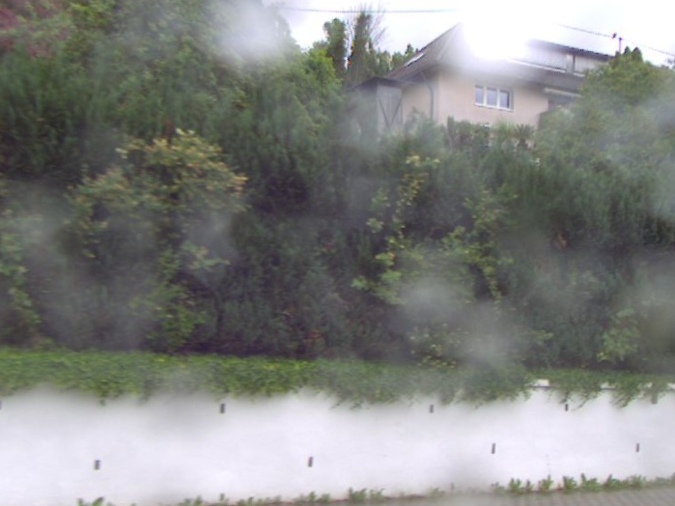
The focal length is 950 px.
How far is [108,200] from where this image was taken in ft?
35.2

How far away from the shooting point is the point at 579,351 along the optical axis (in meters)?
15.4

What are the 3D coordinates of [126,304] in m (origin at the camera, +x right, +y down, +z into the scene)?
(-2.50, 0.58, 11.04)

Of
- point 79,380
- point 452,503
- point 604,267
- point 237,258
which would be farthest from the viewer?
point 604,267

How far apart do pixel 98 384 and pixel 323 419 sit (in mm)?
3177

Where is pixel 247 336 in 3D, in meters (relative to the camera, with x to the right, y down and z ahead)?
(-1.17, 1.02, 12.15)

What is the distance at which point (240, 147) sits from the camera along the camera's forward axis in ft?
40.0

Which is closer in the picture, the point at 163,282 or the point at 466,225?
the point at 163,282

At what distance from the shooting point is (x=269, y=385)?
1177 cm

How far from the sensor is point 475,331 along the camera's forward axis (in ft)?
46.9

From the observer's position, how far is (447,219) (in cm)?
1411

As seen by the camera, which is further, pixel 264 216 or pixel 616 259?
pixel 616 259

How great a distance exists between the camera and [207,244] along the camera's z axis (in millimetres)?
11770

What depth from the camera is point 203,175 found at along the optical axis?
1142 cm

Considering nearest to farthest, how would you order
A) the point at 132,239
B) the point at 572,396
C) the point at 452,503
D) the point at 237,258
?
1. the point at 132,239
2. the point at 237,258
3. the point at 452,503
4. the point at 572,396

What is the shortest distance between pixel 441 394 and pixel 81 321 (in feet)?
17.4

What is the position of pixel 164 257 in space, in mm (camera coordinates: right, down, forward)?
(-2092, 46, 11364)

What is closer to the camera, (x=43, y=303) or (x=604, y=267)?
(x=43, y=303)

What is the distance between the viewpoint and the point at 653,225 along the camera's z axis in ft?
53.9

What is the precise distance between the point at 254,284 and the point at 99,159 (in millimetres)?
2499

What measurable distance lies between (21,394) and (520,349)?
7.83 m

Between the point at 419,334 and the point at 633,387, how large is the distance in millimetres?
4547

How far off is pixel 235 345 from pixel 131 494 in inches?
94.1
